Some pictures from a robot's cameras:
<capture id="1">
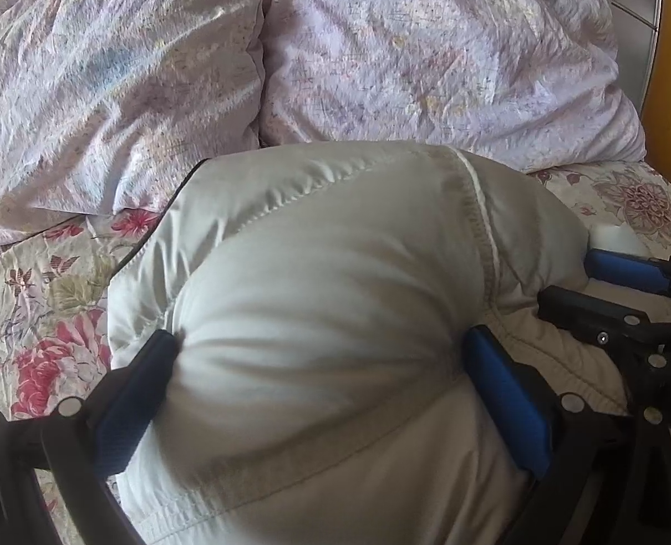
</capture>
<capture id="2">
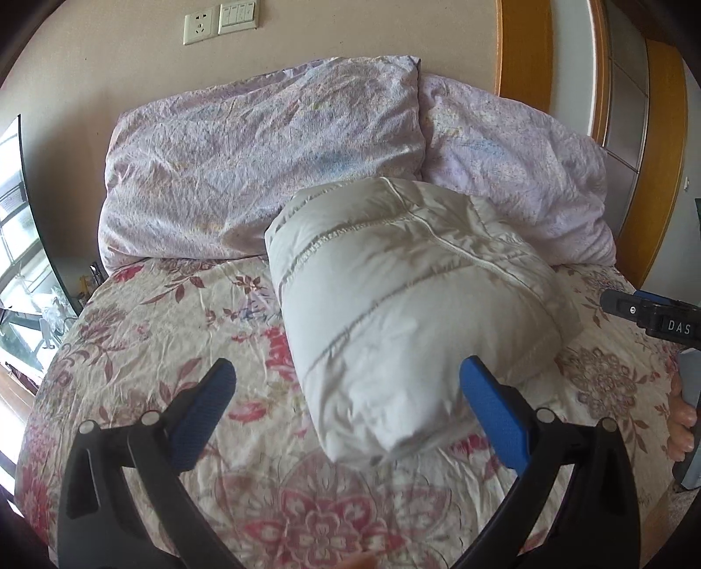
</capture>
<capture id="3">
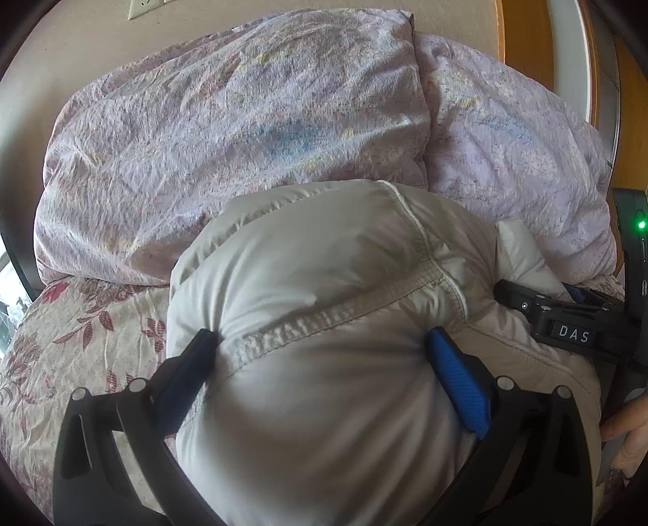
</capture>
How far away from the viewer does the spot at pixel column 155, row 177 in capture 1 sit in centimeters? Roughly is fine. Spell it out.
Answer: twenty-five centimetres
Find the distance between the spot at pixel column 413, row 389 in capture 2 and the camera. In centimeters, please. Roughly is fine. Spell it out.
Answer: fourteen centimetres
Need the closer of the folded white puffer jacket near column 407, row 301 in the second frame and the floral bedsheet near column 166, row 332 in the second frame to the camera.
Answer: the folded white puffer jacket
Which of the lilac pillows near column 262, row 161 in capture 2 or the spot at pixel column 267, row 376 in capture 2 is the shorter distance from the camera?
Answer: the spot at pixel column 267, row 376 in capture 2
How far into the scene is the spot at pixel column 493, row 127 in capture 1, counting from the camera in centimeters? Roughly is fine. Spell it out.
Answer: twenty-nine centimetres
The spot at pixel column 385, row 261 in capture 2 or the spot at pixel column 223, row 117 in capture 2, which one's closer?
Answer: the spot at pixel column 385, row 261 in capture 2
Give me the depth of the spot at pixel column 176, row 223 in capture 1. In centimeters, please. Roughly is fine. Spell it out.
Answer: eleven centimetres
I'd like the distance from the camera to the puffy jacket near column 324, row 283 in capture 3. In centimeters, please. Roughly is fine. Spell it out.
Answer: ten centimetres
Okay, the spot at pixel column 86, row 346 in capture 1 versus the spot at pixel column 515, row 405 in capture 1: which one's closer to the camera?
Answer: the spot at pixel column 515, row 405 in capture 1
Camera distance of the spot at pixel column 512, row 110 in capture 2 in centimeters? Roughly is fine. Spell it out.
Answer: thirty-six centimetres
